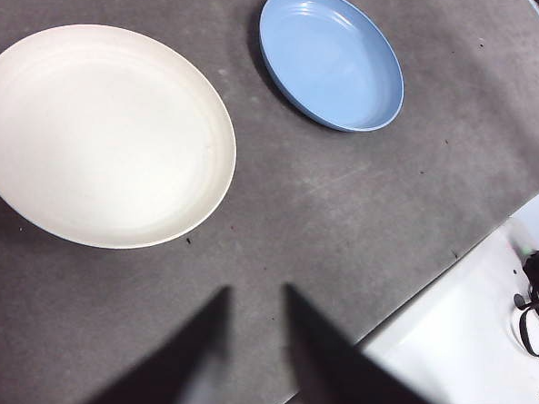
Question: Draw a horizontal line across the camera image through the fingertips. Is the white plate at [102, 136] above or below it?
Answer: Above.

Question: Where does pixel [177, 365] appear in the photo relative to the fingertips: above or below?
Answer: Below.

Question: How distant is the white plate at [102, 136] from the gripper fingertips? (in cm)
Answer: 27.2 cm.

